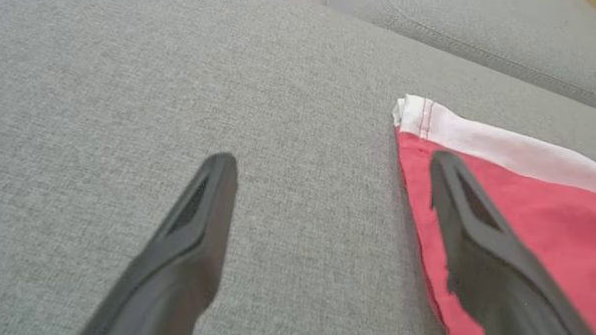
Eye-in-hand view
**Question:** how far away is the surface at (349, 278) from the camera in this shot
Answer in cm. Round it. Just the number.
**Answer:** 20

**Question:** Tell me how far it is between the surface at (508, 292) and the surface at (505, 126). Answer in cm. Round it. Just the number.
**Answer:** 28

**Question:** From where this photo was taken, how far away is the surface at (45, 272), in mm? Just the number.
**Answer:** 166

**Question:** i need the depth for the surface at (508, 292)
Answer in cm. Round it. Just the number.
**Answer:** 8

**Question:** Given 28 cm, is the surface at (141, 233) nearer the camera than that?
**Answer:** yes

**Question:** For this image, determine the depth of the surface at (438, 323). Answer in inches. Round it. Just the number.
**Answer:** 8

